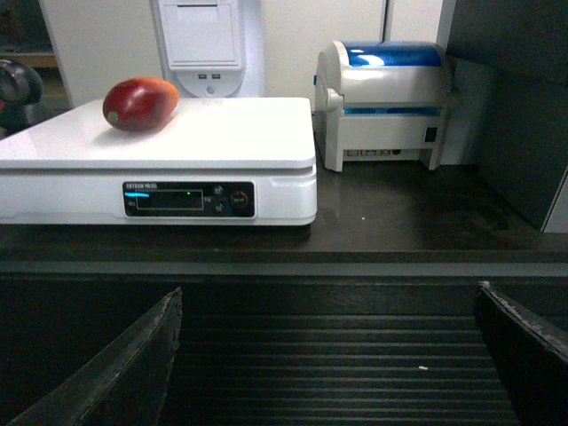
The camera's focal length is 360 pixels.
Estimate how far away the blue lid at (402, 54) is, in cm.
48.5
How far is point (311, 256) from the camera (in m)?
0.360
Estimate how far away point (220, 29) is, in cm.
56.7
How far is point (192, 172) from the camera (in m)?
0.345
